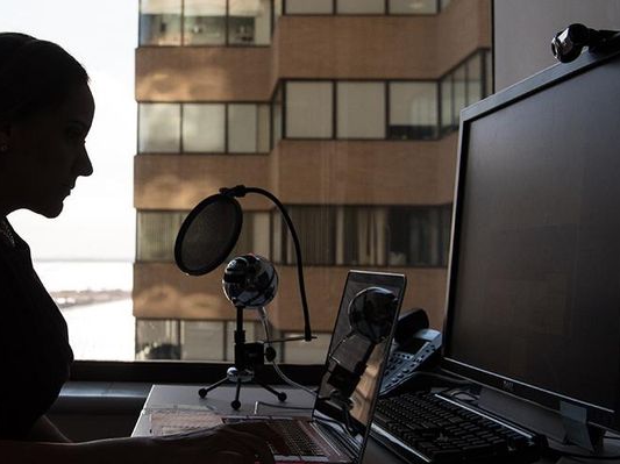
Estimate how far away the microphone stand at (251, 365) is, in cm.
175.3
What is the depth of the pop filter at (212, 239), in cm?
177.6
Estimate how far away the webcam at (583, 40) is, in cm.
107.2
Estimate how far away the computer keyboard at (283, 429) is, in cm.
125.9
